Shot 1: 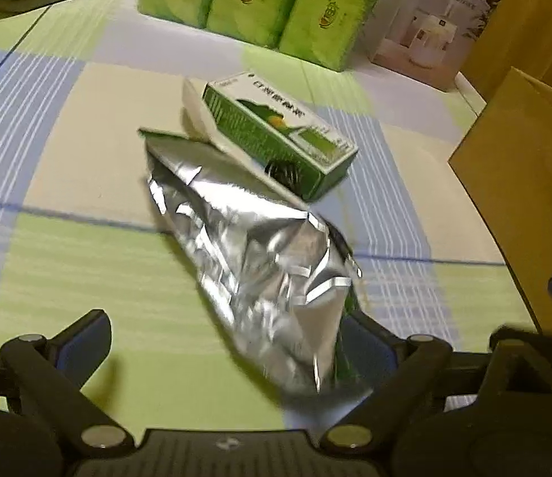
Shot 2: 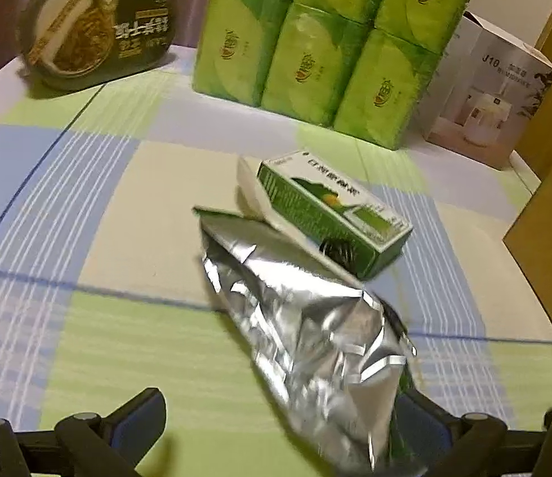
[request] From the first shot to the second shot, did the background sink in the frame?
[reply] Yes
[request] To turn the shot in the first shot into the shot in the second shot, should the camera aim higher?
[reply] Yes
